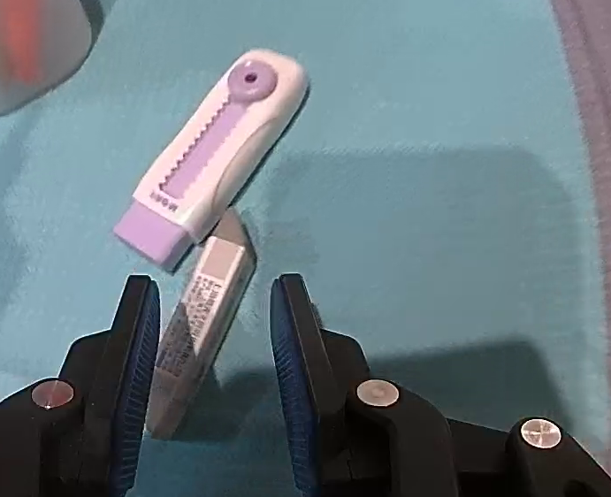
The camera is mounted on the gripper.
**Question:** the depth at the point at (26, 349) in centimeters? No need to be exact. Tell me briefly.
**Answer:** Approximately 15 centimeters.

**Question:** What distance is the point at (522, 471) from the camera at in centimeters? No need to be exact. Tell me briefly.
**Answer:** Depth: 7 centimeters.

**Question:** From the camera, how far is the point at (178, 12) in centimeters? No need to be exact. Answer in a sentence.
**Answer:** The point at (178, 12) sits about 20 centimeters away.

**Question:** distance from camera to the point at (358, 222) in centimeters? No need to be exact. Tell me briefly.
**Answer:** Close to 16 centimeters.

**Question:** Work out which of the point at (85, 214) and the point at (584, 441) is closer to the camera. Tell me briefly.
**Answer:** Should be the point at (584, 441).

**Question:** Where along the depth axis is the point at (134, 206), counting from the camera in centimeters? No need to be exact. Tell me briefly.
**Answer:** Maybe 15 centimeters.

